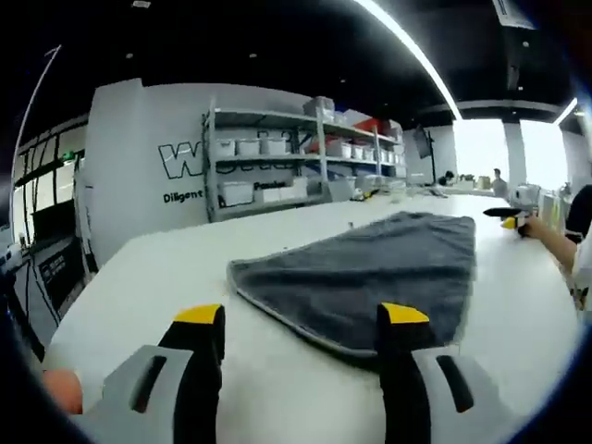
camera-to-spot at pixel (154, 194) distance = 6.3 feet.
the spot at pixel (152, 106) depth value = 5.5 feet.
the spot at pixel (256, 175) distance from viewpoint = 9.0 feet.
depth at the spot at pixel (356, 314) = 0.6 feet.
the spot at pixel (325, 106) camera depth = 8.6 feet.
